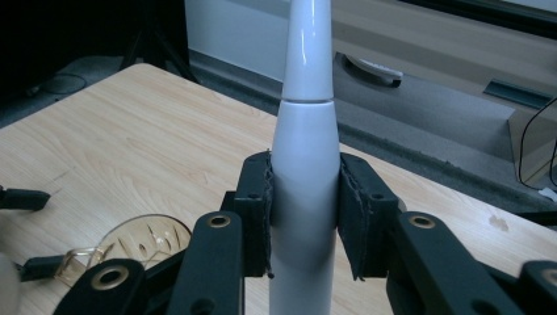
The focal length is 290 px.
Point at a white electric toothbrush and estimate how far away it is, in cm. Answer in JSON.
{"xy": [306, 154], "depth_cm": 8.8}
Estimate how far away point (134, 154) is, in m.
0.417
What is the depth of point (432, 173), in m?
1.314
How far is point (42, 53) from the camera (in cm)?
128.2
